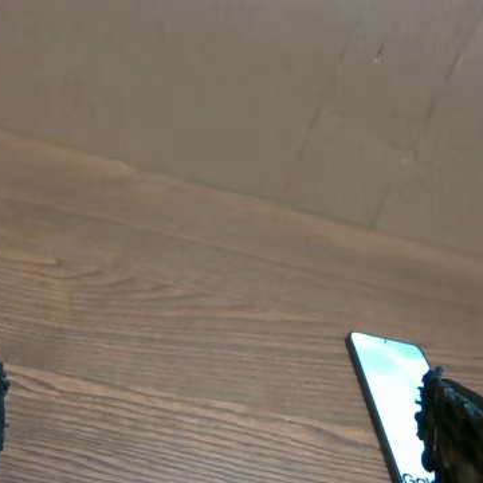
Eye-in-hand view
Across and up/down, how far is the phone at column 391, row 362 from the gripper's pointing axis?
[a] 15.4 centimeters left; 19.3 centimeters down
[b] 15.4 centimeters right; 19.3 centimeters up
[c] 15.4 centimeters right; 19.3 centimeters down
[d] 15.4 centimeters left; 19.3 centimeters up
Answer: c
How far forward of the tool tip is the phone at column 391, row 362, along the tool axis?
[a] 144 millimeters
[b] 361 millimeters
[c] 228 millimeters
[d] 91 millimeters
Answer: c
